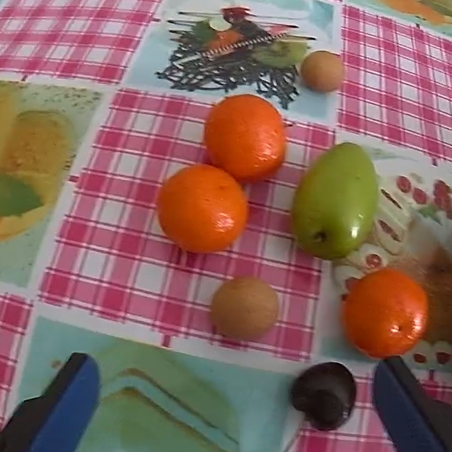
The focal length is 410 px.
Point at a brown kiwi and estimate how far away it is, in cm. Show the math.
Position in the image: (245, 307)
Edge pixels: (209, 309), (280, 309)
Apparent size = 280 - 209 = 71 px
True size ~ 2.8 cm
Distance = focal length * true size / apparent size = 410 * 2.8 / 71 = 16.2 cm
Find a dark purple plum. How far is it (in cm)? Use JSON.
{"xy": [323, 394], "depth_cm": 14.6}
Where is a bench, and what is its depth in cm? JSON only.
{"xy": [92, 32], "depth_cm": 22.4}
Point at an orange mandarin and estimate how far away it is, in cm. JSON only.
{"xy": [386, 312], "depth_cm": 14.9}
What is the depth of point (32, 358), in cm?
15.6
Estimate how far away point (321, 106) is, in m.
0.218
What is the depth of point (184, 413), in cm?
15.5
